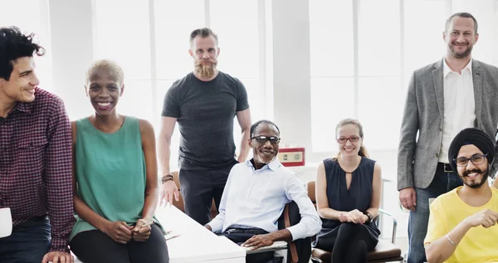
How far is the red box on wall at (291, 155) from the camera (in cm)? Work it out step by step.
Edges: (278, 157), (305, 157)
True size ≈ 23.3 cm
Size in the image = 305 - 278 = 27 px
Focal length ≈ 530 px
Distance = focal length · true size / size in the image = 530 · 23.3 / 27 = 457.4 cm
